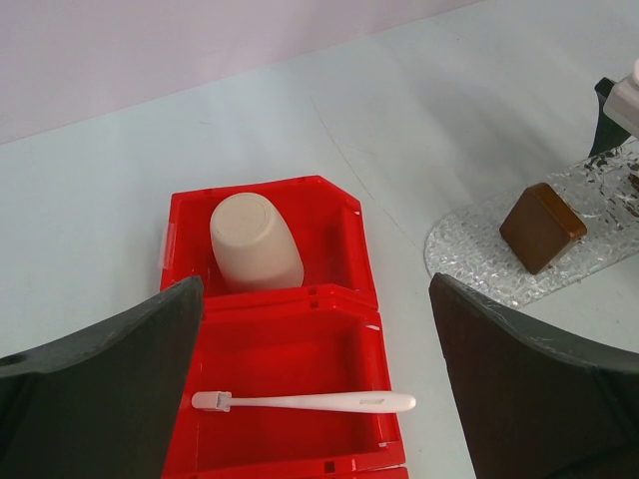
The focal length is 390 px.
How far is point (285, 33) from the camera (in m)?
0.532
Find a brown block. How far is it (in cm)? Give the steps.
Position in the image: (540, 230)
Edges: (516, 203), (562, 254)
Size in pixels = √((562 − 516)² + (254 − 203)²) = 69 px
True size ≈ 6.1 cm
Distance from the camera = focal length × true size / size in pixels = 390 × 6.1 / 69 = 34.5 cm
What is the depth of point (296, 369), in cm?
35.2
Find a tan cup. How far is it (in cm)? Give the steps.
Position in the image: (256, 253)
Edges: (216, 257), (290, 232)
Size in pixels = √((290 − 216)² + (257 − 232)²) = 78 px
True size ≈ 6.9 cm
Distance from the camera = focal length × true size / size in pixels = 390 × 6.9 / 78 = 34.5 cm
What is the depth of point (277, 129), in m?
0.501
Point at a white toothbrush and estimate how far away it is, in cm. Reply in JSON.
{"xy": [366, 401], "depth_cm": 28.3}
